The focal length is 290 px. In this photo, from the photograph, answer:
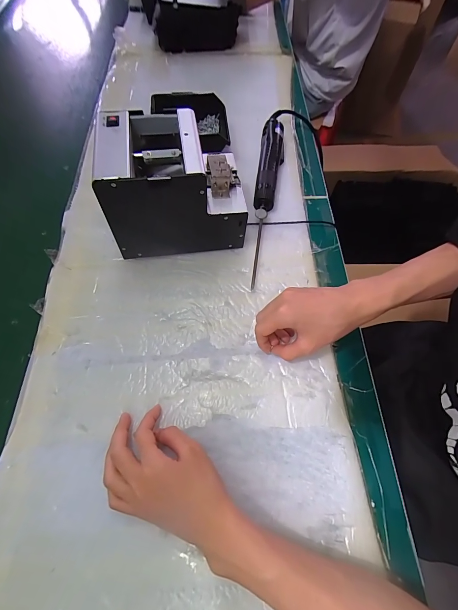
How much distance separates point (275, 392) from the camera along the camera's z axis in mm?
357

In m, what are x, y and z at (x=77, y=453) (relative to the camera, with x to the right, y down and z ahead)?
(-0.166, 0.163, 0.322)

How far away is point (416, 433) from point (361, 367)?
0.093 meters

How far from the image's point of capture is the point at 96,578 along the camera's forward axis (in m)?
0.278

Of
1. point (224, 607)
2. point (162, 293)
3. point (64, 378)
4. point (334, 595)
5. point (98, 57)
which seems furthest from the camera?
point (98, 57)

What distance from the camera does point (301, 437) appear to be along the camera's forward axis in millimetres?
337

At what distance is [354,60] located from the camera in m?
0.916

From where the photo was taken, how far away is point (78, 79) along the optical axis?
2.305 ft

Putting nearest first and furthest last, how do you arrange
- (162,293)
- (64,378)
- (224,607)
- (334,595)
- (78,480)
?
1. (334,595)
2. (224,607)
3. (78,480)
4. (64,378)
5. (162,293)

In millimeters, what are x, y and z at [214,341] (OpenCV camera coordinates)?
(-18, 48, 385)

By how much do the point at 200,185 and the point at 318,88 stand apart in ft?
3.087

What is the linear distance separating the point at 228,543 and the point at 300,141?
0.646 metres

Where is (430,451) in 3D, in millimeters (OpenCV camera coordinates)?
(229, 166, 334)

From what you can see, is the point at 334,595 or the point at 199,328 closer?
the point at 334,595

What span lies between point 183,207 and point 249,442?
0.293m

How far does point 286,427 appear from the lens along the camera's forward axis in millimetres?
340

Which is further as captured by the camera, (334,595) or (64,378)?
(64,378)

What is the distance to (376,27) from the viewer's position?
0.862 metres

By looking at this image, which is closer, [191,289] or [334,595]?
[334,595]

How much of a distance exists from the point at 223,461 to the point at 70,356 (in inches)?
9.01

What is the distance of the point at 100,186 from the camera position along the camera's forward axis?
318mm

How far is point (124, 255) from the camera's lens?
16.83 inches

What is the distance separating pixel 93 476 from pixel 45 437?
0.071m
